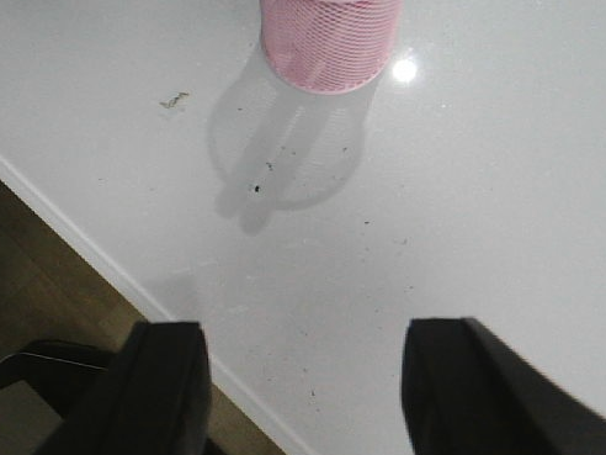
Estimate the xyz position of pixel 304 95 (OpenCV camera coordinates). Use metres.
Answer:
(0.001, -0.080, 0.367)

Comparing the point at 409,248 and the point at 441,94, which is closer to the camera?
the point at 409,248

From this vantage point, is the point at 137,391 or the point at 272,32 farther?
the point at 272,32

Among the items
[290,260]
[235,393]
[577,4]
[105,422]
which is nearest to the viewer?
[105,422]

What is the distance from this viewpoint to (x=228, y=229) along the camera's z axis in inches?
13.45

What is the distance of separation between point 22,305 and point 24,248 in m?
0.108

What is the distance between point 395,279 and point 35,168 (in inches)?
8.51

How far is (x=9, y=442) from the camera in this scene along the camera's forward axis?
74.3 cm

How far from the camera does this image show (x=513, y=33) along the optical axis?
383mm

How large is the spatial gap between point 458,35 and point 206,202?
191 mm

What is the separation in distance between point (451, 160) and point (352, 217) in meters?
0.068

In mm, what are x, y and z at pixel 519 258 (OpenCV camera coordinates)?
(120, 17, 341)

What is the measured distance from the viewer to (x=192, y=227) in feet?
1.120

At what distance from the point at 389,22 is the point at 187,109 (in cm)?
12.8

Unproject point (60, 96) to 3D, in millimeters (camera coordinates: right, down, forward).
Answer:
(-146, -79, 363)

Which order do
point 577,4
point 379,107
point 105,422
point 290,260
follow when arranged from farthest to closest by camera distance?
point 577,4
point 379,107
point 290,260
point 105,422

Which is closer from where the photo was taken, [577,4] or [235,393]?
[235,393]

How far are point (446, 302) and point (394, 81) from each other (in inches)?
5.40

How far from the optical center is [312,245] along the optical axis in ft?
1.116

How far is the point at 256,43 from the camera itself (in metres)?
0.377

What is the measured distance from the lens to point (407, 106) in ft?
1.203

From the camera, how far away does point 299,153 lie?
356 millimetres

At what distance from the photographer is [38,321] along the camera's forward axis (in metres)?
1.114
